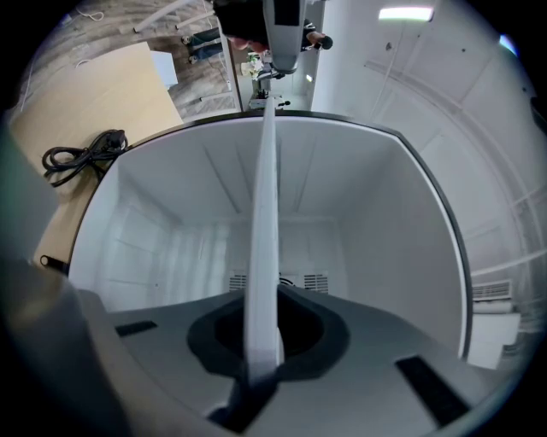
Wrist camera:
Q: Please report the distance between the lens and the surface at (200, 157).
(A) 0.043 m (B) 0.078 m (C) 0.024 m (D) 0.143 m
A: D
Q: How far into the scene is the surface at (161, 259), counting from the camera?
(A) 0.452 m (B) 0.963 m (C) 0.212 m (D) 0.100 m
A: C
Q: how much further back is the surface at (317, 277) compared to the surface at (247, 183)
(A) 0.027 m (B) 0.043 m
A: B
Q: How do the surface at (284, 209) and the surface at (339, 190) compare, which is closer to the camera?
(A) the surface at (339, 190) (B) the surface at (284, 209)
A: A
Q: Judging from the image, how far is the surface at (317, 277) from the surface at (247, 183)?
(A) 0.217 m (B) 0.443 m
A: A
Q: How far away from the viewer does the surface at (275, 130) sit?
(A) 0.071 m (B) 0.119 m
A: B
